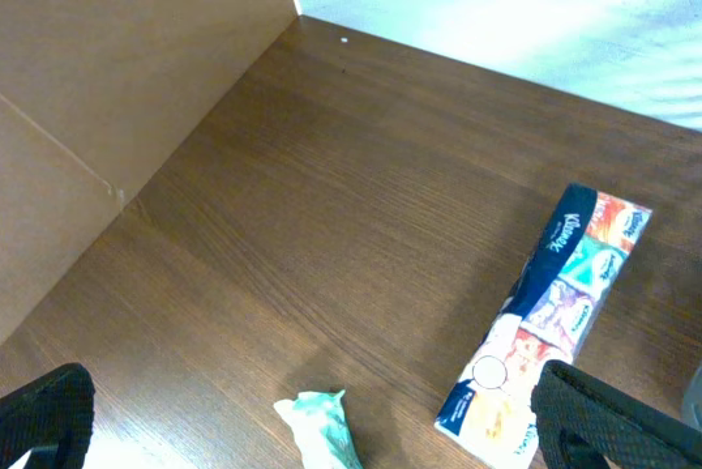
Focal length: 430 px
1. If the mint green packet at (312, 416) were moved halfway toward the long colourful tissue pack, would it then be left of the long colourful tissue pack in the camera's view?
yes
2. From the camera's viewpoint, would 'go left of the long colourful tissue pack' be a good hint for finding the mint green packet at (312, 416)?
yes
